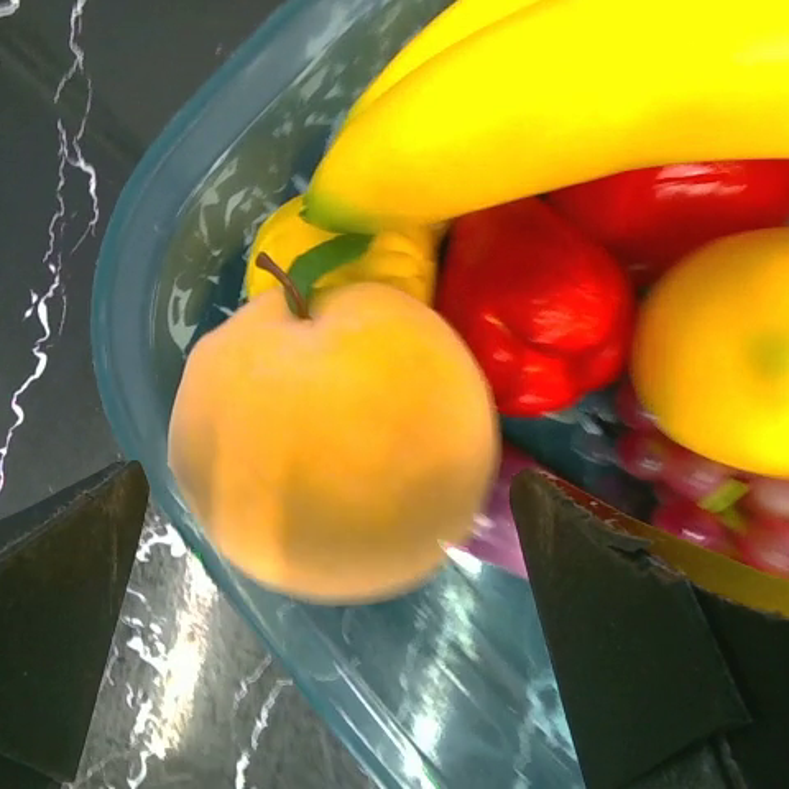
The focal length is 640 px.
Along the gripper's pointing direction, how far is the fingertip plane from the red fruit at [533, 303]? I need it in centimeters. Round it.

5

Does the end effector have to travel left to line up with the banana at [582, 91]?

Nope.

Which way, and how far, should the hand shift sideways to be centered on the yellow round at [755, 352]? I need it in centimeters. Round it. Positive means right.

+9

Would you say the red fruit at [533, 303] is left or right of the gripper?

right

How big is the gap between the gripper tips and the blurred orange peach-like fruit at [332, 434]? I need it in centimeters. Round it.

2

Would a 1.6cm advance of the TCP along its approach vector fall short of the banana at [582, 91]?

Yep.

